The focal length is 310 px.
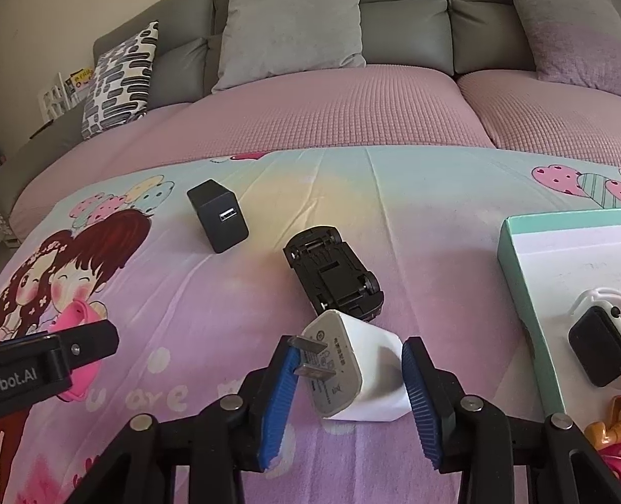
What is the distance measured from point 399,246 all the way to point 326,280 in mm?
63

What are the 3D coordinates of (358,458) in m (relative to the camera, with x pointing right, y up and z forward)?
(0.018, -0.089, 0.112)

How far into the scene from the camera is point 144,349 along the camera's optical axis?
18.0 cm

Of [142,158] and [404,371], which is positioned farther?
[142,158]

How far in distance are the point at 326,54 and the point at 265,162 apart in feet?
1.641

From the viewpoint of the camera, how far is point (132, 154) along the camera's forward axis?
54.1 cm

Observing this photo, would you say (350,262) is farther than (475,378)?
Yes

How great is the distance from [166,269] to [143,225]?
9.2 cm

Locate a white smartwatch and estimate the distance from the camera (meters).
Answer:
[601, 344], 0.089 meters

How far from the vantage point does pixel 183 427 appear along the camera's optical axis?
0.072 meters

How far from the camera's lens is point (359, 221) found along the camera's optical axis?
0.221 metres

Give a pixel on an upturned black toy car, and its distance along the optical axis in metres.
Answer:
(335, 278), 0.159 metres

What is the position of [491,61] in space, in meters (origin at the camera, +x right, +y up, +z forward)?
(0.464, 0.525, 0.616)

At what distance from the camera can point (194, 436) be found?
0.213ft

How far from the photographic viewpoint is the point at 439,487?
0.303 ft

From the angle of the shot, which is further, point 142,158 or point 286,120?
point 142,158

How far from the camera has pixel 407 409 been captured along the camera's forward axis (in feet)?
0.378

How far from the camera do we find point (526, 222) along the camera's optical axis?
0.490ft

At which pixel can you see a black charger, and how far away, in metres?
[218, 222], 0.222 metres

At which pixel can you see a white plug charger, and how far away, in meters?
[355, 374], 0.099 meters

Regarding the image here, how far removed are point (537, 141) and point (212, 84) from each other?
3.193 feet

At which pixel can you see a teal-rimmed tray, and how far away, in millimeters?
[512,260], 139 millimeters
